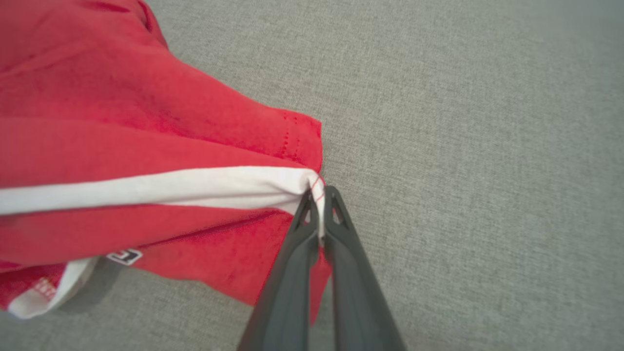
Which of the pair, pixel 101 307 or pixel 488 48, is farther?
pixel 488 48

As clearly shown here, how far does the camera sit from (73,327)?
91mm

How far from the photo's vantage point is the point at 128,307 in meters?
0.095

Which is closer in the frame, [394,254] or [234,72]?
[394,254]

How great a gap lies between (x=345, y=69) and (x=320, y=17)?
0.151 feet

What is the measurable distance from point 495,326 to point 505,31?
7.23 inches

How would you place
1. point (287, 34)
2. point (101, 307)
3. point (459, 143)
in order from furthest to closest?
point (287, 34), point (459, 143), point (101, 307)

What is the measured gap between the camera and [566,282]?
0.343 feet

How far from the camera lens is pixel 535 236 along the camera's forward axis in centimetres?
11.1

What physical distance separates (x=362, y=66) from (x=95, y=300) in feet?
0.563

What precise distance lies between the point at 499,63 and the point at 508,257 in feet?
0.392

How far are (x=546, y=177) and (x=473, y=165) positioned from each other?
40mm

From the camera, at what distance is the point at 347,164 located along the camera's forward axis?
11.8 cm

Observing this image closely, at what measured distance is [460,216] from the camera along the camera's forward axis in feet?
0.369

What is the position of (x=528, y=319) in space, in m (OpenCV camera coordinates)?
(0.094, 0.063, 0.099)

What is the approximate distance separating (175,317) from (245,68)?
12.6 centimetres

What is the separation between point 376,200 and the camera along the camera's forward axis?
11.3cm

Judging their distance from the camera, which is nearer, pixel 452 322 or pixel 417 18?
pixel 452 322

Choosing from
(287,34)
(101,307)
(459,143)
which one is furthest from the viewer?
(287,34)

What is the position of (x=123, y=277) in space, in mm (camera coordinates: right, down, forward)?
(-79, 44, 98)

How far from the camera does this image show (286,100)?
12.8 cm

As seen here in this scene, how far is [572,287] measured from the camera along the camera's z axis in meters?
0.104

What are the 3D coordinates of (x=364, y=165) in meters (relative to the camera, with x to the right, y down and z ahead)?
(0.026, -0.004, 0.118)
